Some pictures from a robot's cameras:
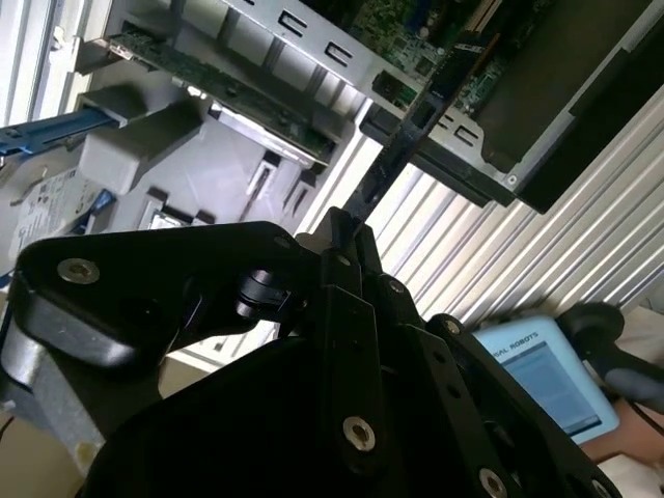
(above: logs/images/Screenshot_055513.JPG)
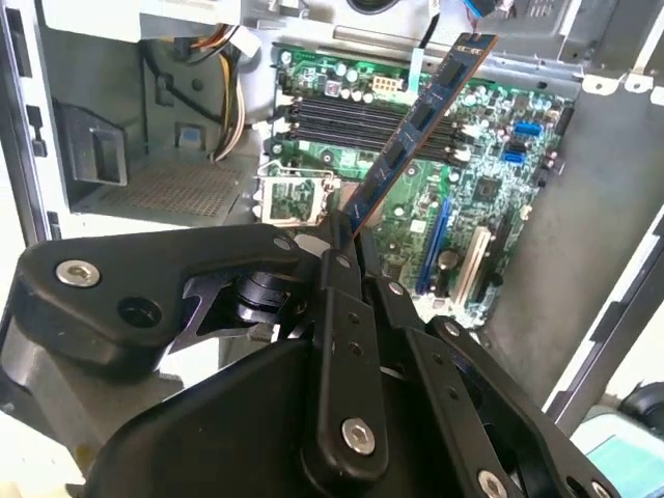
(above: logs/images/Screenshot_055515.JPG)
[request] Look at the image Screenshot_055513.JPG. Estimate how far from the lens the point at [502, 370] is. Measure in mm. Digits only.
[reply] 102
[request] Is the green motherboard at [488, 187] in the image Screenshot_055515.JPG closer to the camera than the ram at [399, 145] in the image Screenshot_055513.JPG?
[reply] No
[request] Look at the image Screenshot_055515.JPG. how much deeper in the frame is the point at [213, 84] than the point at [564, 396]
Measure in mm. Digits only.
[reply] 54
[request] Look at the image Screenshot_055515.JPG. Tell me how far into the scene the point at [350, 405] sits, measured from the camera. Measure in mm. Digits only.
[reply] 68
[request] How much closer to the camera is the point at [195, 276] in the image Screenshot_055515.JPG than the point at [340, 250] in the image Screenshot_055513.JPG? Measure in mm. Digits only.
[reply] 38
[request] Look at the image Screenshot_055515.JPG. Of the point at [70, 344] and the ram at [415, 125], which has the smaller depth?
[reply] point at [70, 344]
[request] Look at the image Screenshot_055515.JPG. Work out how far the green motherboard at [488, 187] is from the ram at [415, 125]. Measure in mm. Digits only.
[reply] 245
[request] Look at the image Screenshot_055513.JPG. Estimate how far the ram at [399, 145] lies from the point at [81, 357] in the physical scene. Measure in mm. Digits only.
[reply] 114
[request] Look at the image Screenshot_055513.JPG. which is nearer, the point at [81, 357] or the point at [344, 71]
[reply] point at [81, 357]
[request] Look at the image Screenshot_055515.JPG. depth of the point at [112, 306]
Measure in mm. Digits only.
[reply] 66
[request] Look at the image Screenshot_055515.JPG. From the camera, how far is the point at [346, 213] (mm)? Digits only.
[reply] 164
